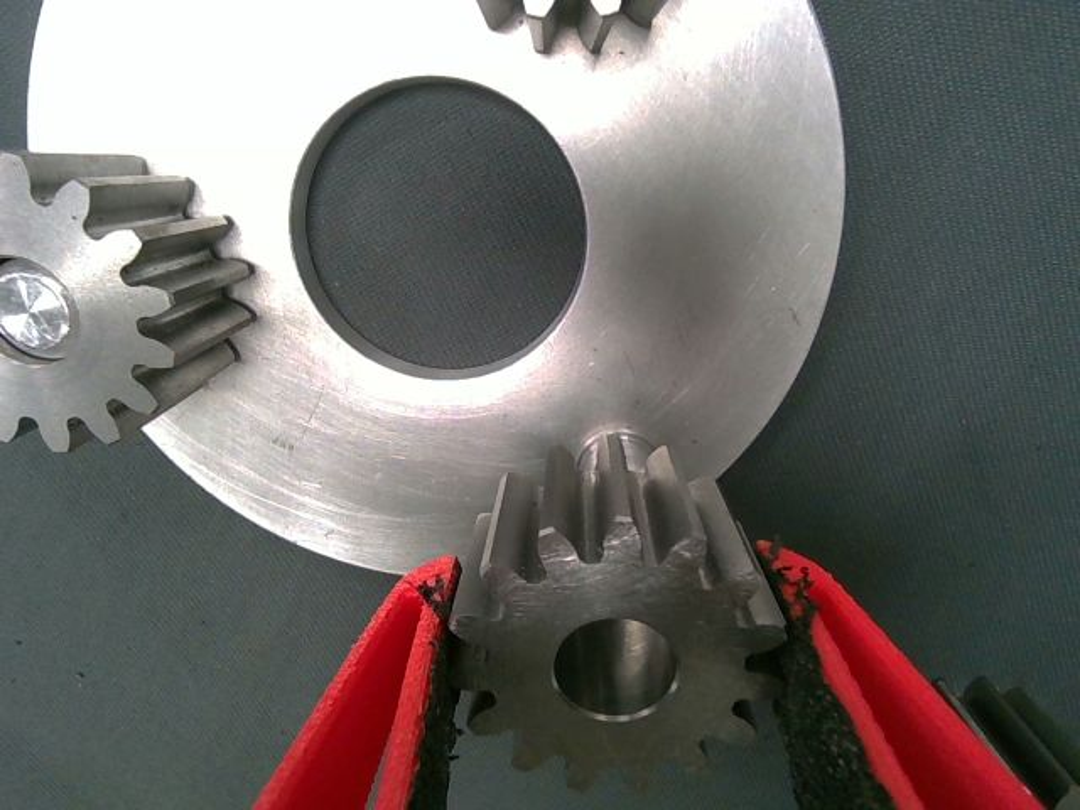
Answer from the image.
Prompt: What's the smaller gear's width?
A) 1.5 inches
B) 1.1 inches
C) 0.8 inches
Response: A

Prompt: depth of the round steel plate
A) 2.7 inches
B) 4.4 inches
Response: B

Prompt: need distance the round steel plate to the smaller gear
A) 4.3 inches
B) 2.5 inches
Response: B

